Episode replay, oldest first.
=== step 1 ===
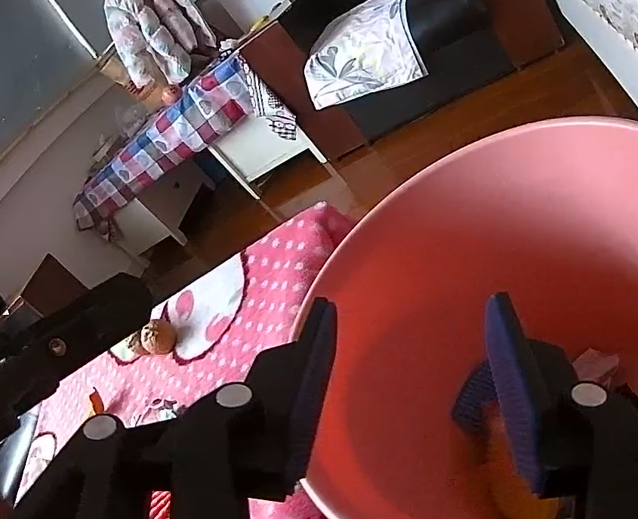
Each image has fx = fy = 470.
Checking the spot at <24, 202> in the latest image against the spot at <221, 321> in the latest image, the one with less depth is the spot at <221, 321> in the latest image.
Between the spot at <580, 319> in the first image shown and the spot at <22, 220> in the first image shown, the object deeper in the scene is the spot at <22, 220> in the first image shown.
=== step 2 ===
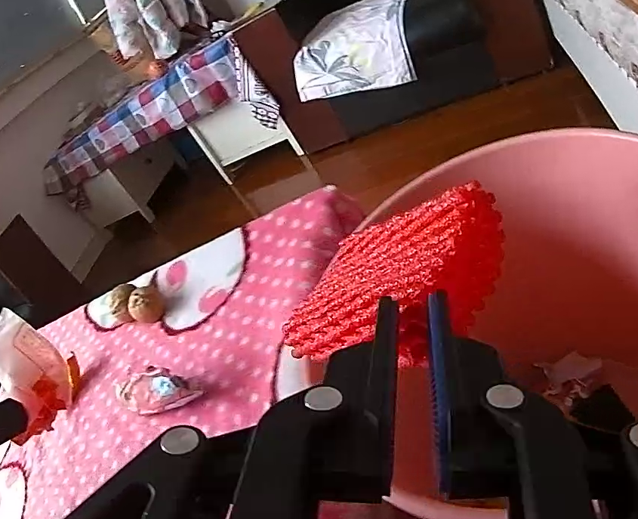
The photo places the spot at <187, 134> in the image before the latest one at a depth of 1683 mm.
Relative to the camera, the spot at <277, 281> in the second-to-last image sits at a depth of 359 mm.
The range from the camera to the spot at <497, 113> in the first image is 1189 mm.
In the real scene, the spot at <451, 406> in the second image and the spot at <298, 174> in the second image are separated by 1591 mm, point to point.
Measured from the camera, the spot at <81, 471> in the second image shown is 322 mm away.
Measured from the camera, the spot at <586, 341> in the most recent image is 333 mm away.
